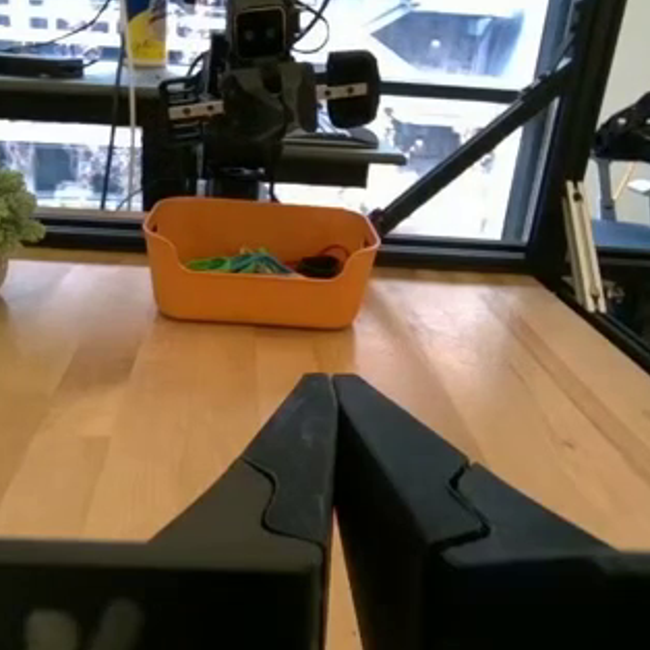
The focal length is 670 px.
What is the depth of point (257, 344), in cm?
55.1
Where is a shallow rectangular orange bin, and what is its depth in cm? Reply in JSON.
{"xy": [195, 228], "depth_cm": 68.3}
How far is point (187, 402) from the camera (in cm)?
45.9
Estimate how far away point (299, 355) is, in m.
0.539
